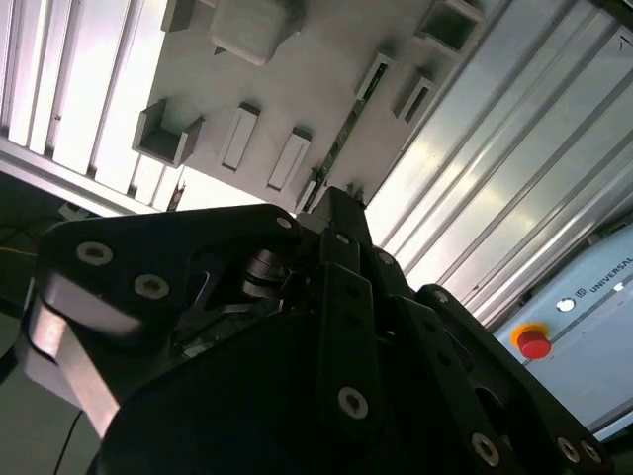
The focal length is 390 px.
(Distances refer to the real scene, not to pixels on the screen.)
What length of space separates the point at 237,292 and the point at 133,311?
43mm

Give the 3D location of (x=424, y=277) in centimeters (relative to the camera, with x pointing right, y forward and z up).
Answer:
(11.6, 41.3, -4.5)

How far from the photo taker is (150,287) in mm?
75

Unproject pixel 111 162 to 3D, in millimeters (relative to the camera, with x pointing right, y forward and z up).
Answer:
(-189, 361, 66)

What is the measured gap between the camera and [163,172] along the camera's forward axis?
364 millimetres

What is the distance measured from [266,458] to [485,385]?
0.222ft

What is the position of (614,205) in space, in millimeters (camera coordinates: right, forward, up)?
(278, 359, 27)

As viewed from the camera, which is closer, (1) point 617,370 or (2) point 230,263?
(2) point 230,263

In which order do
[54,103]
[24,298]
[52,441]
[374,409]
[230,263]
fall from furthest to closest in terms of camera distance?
[24,298] → [52,441] → [54,103] → [230,263] → [374,409]

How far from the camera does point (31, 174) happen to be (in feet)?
1.205

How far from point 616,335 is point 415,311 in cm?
42.6

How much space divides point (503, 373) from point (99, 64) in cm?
35.6

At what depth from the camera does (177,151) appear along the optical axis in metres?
0.302

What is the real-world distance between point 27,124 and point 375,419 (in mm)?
407

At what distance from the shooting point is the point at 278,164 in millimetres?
336

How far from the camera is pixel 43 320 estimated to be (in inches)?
2.93

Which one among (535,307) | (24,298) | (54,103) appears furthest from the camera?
(24,298)

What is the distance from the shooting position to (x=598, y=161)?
33.8 centimetres

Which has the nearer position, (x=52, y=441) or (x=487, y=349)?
(x=487, y=349)

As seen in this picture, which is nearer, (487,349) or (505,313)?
(487,349)

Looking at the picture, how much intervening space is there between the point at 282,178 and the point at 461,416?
289mm

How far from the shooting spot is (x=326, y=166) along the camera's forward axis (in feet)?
1.119

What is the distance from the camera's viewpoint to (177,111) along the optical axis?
325mm
